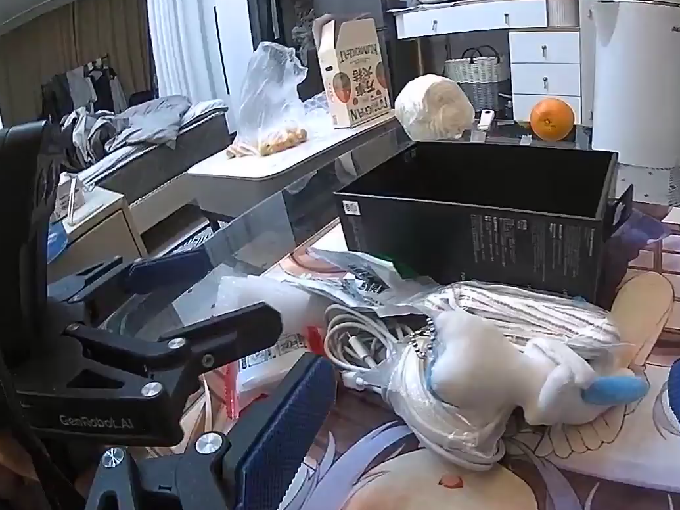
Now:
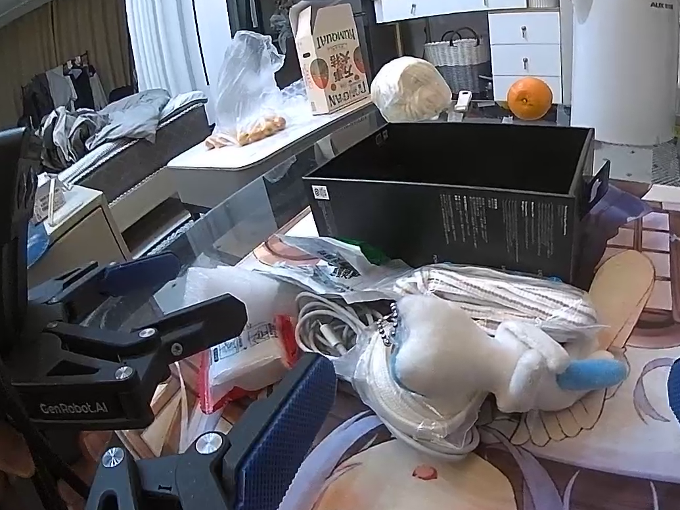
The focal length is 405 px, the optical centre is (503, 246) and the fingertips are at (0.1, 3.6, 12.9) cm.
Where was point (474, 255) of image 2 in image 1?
[502, 274]
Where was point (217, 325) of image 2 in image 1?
[250, 335]
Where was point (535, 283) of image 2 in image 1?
[561, 302]
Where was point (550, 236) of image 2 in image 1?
[576, 257]
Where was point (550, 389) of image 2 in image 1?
[575, 403]
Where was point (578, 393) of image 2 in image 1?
[601, 408]
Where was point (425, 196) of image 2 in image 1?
[455, 216]
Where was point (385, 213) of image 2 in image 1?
[414, 231]
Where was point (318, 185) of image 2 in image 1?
[350, 200]
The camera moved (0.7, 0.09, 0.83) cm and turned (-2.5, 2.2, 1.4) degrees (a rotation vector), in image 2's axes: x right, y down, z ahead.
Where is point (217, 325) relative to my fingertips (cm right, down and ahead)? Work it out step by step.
Match in image 1: (250, 335)
Lens distortion: too large to triangulate
Estimated depth ~ 13.2 cm
Right of the camera ~ -11.7 cm
Down from the camera ~ 3.2 cm
Offset = (right, down, depth) - fingertips = (-11.7, 3.2, 13.2) - (0.1, 3.6, 12.9) = (-11.8, -0.4, 0.3) cm
Between the fingers? no
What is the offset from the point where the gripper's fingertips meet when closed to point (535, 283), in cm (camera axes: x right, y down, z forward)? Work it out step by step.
Match in image 1: (561, 302)
Lens distortion: too large to triangulate
Estimated depth ~ 21.5 cm
Right of the camera = (x - centre x) * depth / focal length = (535 - 503) * 21.5 / 405 = 1.7 cm
Down from the camera = (y - centre y) * depth / focal length = (283 - 246) * 21.5 / 405 = 2.0 cm
Offset = (right, down, depth) - fingertips = (1.7, 2.0, 21.5) - (0.1, 3.6, 12.9) = (1.6, -1.6, 8.6) cm
Between the fingers? no
